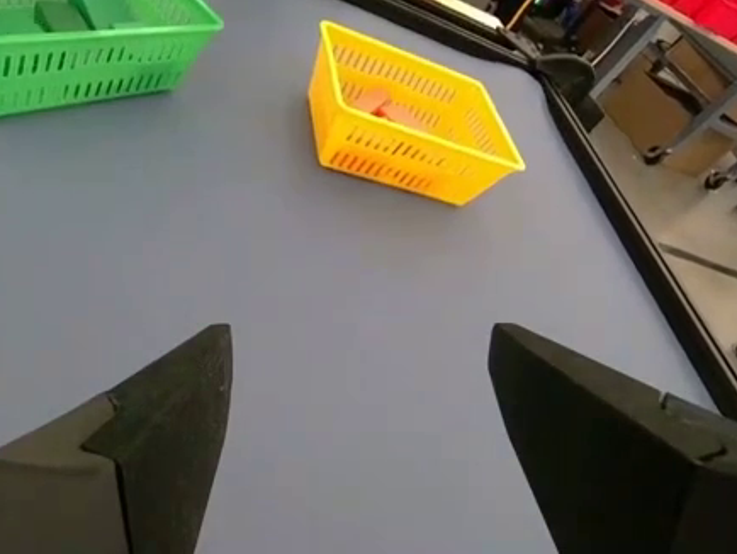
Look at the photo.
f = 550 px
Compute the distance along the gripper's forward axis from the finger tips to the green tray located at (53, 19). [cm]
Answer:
27.9 cm
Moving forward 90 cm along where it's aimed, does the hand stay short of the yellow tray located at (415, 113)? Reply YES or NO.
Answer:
NO
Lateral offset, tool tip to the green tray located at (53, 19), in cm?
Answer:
17.1 cm left
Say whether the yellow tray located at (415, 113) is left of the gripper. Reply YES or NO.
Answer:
NO
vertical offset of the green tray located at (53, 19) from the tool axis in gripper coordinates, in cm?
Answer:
7.2 cm up
